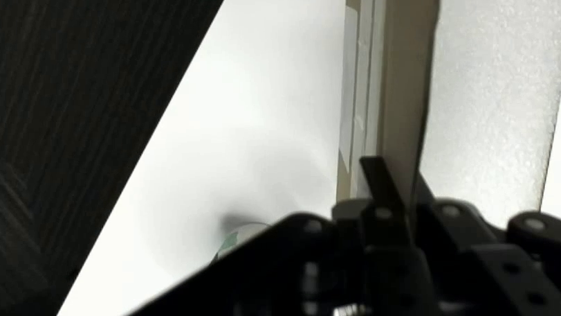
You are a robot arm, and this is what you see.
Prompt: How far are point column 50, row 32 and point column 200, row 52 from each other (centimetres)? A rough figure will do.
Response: 99 centimetres

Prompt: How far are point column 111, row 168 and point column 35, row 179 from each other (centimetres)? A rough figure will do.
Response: 22 centimetres

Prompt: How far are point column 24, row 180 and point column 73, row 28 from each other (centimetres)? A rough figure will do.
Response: 46 centimetres

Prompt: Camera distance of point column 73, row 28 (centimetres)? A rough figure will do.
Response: 120 centimetres

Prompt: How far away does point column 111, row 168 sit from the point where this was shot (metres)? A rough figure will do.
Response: 1.34 metres

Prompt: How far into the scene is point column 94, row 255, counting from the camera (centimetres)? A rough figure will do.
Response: 47 centimetres

